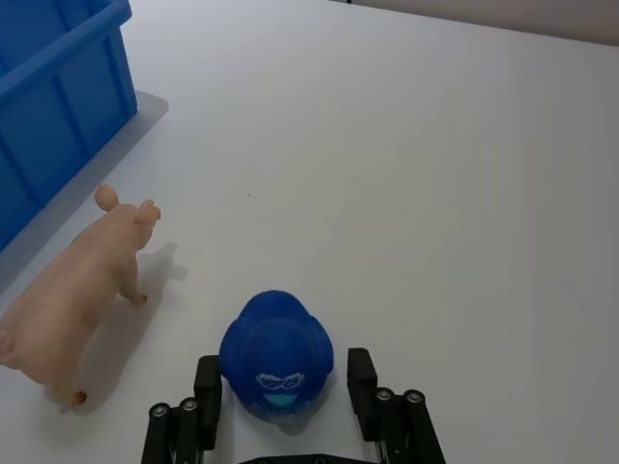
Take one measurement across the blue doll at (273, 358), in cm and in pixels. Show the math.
True size ≈ 4.2 cm
Opposite edges: (237, 395), (314, 318)
Size in the image = √((314 − 237)² + (395 − 318)²) = 109 px
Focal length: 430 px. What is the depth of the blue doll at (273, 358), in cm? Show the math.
Depth = focal length × true size / size in the image = 430 × 4.2 / 109 = 16.6 cm
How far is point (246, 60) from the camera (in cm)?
35.4
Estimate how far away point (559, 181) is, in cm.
26.9
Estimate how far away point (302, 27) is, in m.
0.391
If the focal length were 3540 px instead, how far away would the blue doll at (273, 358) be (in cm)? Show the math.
Depth = focal length × true size / size in the image = 3540 × 4.2 / 109 = 136.4 cm
